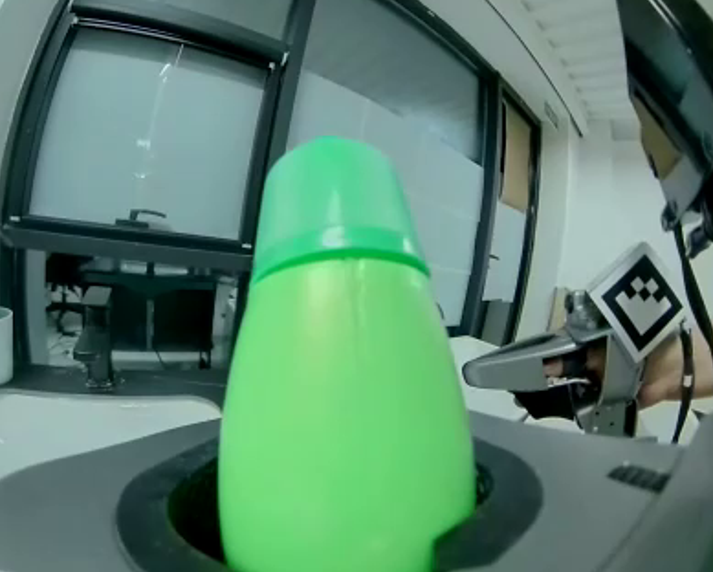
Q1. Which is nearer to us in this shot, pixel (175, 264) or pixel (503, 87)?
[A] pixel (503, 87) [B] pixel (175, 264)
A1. [B]

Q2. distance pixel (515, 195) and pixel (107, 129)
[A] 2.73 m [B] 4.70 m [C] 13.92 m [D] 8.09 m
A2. [A]

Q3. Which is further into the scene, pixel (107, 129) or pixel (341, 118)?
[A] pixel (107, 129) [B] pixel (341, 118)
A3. [B]

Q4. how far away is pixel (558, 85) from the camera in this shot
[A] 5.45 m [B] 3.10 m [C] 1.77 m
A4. [C]

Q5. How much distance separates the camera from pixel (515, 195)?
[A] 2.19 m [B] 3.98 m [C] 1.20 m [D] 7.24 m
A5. [A]

